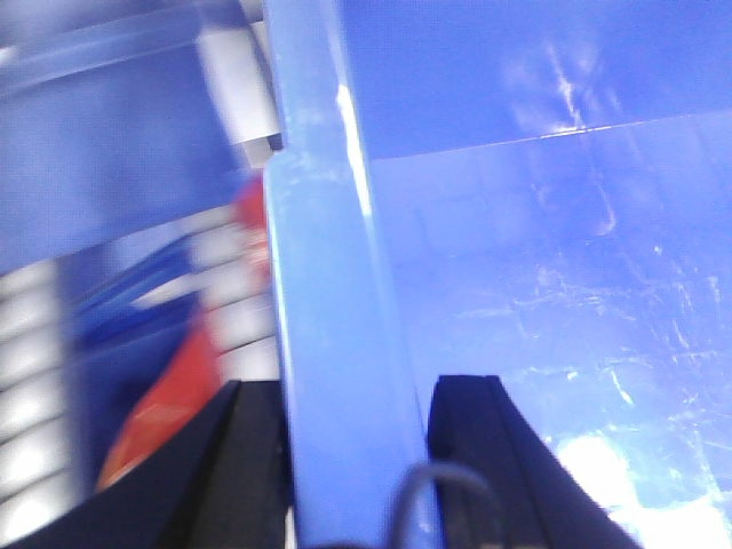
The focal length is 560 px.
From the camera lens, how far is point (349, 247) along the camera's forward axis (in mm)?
112

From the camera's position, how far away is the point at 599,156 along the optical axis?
0.316 m

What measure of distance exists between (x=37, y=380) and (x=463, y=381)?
0.379 meters

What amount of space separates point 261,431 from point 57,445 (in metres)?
0.331

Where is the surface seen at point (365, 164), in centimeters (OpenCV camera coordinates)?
(0.3, -1.9, 12.4)

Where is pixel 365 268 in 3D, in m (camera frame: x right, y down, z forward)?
(0.003, 0.003, 0.113)

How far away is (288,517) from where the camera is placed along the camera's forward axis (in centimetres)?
9.6

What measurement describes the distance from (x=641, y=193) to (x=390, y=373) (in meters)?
0.261

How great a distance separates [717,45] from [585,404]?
0.597 feet

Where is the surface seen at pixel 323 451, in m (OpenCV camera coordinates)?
(-0.005, 0.033, 0.095)

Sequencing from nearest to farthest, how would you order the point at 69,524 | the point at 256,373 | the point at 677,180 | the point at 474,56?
the point at 69,524 → the point at 474,56 → the point at 677,180 → the point at 256,373

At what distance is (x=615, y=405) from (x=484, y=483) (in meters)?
0.221

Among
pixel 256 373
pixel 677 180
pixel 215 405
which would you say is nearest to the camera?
pixel 215 405

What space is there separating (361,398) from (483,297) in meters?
0.198

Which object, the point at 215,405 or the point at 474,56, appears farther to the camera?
the point at 474,56

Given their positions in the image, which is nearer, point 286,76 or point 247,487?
point 247,487

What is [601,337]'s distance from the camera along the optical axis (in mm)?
276

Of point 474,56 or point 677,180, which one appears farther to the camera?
point 677,180

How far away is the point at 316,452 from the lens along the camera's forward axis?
0.094 metres

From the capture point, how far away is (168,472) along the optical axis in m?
0.079

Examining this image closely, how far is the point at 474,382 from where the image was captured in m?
0.101

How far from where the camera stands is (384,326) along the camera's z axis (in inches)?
4.21

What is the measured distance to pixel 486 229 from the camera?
0.301 m
